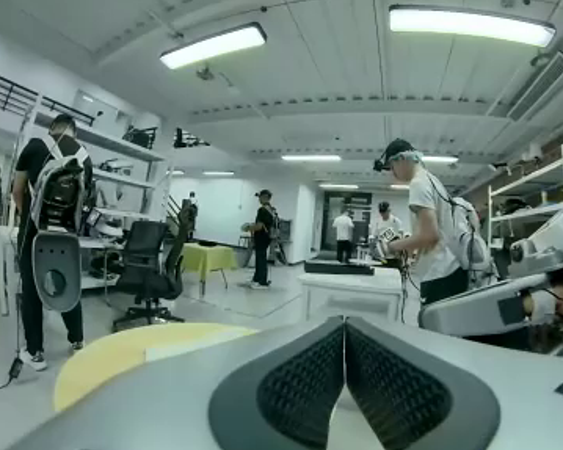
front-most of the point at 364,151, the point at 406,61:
The point at 406,61
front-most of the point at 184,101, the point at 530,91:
The point at 530,91
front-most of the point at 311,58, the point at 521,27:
The point at 521,27
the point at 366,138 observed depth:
14 feet
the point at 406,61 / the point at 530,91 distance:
5 feet
